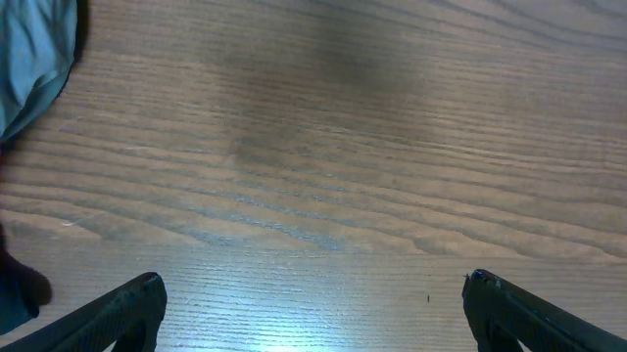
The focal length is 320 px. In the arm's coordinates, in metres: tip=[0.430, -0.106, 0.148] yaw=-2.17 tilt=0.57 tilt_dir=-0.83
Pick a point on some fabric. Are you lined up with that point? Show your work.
Fabric: pixel (37, 21)
Going straight down, the gripper lands at: (284, 237)
Offset right in the image ≈ -0.163 m
Offset up in the image ≈ 0.141 m
Image right, in the arm's axes = (cos(yaw), sin(yaw)) = (cos(-2.17), sin(-2.17)) = (-0.564, -0.826)
Image up, in the arm's axes = (-sin(yaw), cos(yaw)) = (0.826, -0.564)
Move = offset right · image right + offset up · image up = -0.163 · (-0.564, -0.826) + 0.141 · (0.826, -0.564) = (0.208, 0.055) m
Goal = tip + move = (0.430, -0.106) + (0.208, 0.055) = (0.638, -0.051) m
Distance to move = √(0.208² + 0.055²) = 0.215 m
Lined up (within 0.02 m)? 0.215 ≥ 0.02, so no
